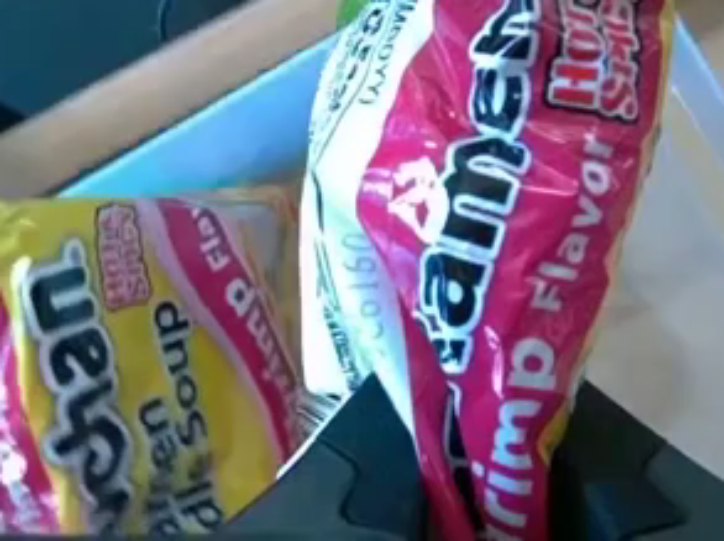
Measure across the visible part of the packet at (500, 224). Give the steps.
Real size ≈ 3.2 cm
Edge pixels: (306, 187), (619, 247)
Size in the image = √((619 - 306)² + (247 - 187)²) = 319 px
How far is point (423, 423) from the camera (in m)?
0.07
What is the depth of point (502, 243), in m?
0.07
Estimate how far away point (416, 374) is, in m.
0.07
